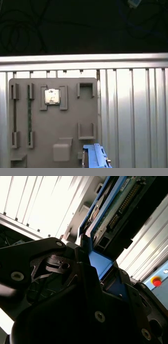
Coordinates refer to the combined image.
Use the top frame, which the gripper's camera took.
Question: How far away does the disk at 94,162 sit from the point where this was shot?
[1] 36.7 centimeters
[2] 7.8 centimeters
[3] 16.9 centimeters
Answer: 3

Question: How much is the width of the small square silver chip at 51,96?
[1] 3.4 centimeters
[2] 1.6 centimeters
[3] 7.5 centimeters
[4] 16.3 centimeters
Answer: 1

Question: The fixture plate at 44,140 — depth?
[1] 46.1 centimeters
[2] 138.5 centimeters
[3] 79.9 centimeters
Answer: 1

